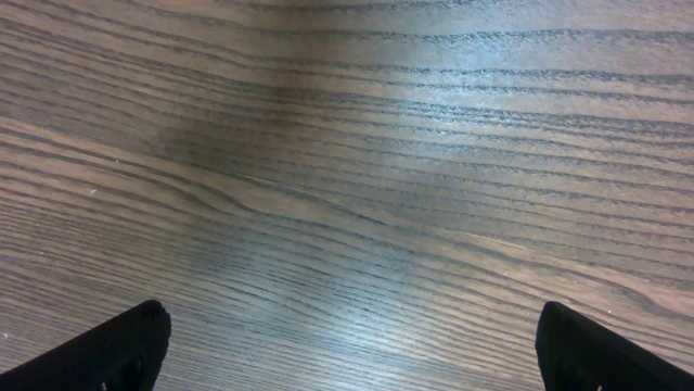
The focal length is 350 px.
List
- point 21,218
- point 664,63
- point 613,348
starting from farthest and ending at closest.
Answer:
point 21,218 > point 664,63 > point 613,348

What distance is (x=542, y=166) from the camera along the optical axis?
5.87 inches

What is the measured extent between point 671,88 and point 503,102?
6.5 cm

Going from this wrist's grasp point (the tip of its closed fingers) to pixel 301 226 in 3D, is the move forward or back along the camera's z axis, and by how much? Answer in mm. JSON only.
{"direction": "forward", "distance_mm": 66}

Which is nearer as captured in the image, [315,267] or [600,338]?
[600,338]

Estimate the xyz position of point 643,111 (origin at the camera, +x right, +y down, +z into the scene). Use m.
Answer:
(0.119, -0.034, 0.141)

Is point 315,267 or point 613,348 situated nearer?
point 613,348

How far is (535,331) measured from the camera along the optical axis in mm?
89

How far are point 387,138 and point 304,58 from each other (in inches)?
1.83

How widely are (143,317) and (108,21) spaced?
0.400 feet

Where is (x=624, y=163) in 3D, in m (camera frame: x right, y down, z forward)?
(0.117, -0.014, 0.147)

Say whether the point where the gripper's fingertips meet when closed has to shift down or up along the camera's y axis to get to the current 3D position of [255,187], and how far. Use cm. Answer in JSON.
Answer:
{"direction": "up", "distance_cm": 3.8}

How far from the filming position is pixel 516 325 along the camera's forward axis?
0.568 ft

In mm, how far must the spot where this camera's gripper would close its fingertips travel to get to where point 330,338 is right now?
93

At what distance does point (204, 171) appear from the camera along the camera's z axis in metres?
0.15

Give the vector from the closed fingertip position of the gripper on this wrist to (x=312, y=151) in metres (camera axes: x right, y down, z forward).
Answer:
(-0.014, -0.053, 0.055)

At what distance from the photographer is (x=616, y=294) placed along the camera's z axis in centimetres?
16.6

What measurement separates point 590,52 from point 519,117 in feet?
0.11

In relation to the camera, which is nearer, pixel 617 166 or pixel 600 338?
pixel 600 338

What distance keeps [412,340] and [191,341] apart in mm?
115

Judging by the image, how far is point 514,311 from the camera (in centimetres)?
17.1

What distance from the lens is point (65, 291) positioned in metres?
0.18

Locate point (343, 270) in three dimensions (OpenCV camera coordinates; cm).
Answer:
(-0.2, 3.5, 16.7)

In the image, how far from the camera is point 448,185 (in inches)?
6.02

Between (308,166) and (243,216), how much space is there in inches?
1.52

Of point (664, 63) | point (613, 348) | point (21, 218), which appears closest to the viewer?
point (613, 348)

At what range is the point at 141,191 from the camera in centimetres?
15.9
